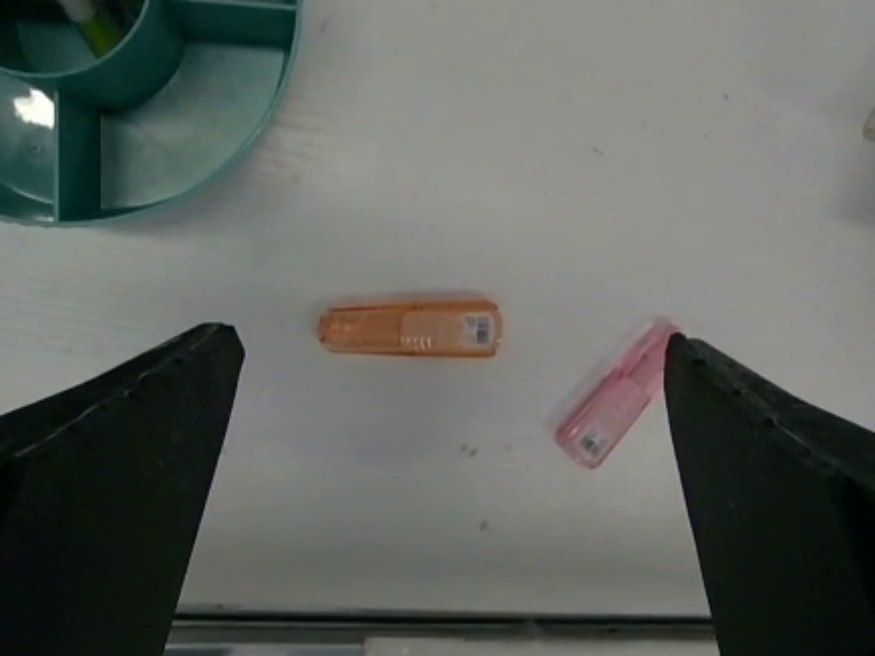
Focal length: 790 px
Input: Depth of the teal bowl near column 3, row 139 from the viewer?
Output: about 30.2 cm
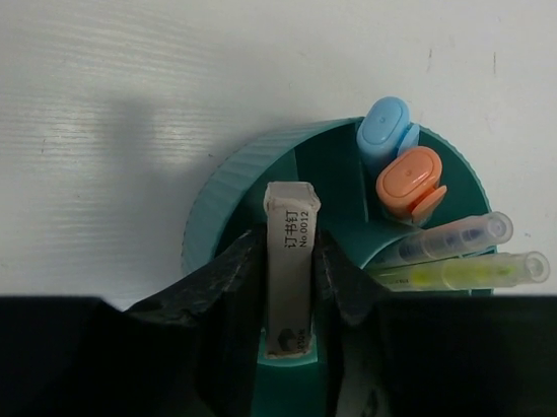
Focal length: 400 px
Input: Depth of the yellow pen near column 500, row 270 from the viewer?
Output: about 14.2 cm
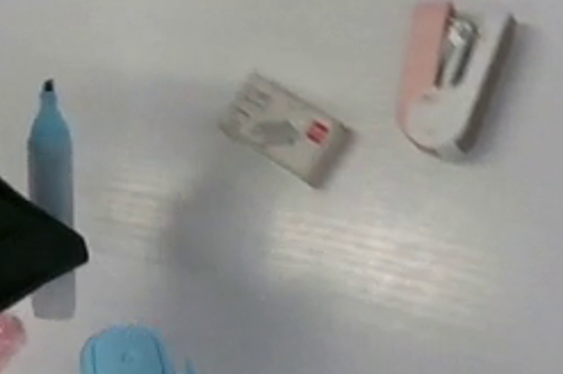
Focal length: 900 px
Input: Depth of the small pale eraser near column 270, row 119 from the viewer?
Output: about 41.8 cm
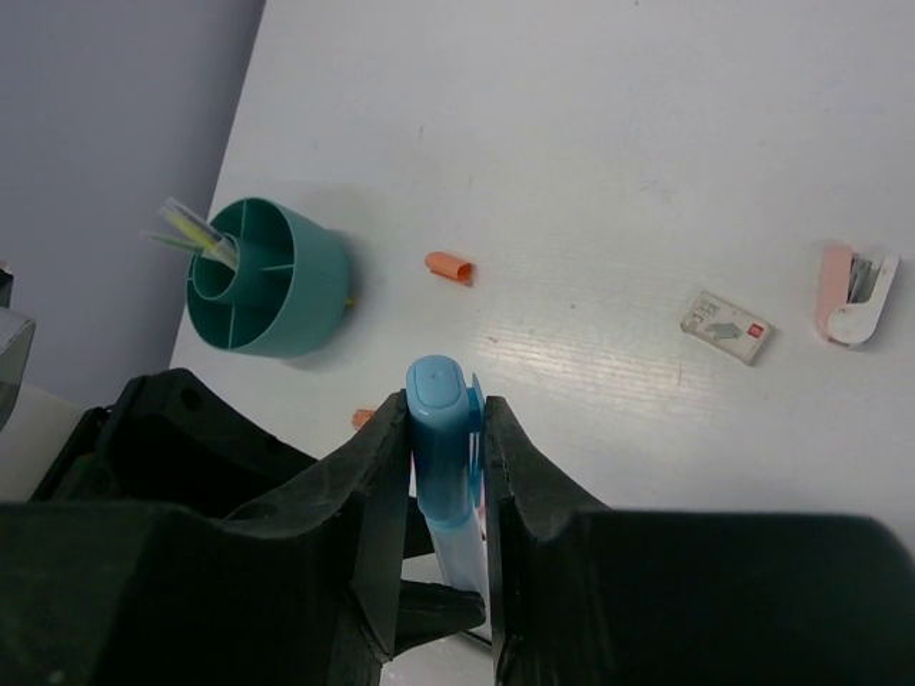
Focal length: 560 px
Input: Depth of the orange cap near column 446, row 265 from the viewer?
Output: about 50.7 cm
